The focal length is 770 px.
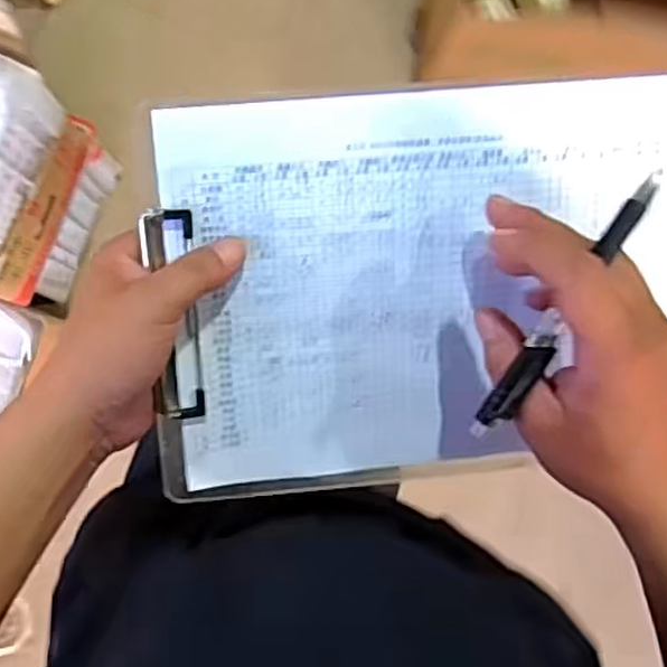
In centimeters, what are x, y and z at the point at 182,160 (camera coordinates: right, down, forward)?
(-7.6, -8.8, 38.4)

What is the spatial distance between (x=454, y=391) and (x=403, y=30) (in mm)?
1101

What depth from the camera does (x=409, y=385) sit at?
445 mm

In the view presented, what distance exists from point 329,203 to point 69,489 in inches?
7.98

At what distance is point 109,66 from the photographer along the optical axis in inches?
53.58

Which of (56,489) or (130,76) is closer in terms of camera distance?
(56,489)

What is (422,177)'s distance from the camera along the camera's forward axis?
0.414m

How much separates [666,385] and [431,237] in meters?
0.137

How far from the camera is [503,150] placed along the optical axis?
41.9 cm

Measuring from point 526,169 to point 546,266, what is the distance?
0.299ft

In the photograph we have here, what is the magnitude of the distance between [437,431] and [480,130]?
170 millimetres

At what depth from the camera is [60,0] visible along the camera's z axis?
1.366 metres

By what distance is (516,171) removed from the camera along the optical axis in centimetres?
42.4

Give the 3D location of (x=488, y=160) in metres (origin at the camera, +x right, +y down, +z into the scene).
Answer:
(0.082, -0.092, 0.419)

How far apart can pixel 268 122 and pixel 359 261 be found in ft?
0.290

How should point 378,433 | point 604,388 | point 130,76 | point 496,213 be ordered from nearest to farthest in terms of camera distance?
point 604,388 < point 496,213 < point 378,433 < point 130,76

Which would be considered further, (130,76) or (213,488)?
(130,76)

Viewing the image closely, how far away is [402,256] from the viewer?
1.391ft

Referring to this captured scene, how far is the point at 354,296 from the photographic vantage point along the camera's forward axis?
0.425 m

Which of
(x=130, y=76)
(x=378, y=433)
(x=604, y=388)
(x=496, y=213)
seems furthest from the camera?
(x=130, y=76)

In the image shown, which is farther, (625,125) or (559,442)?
(625,125)

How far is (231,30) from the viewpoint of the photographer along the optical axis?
1.404m

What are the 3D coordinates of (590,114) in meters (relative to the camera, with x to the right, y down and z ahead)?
(0.135, -0.116, 0.423)
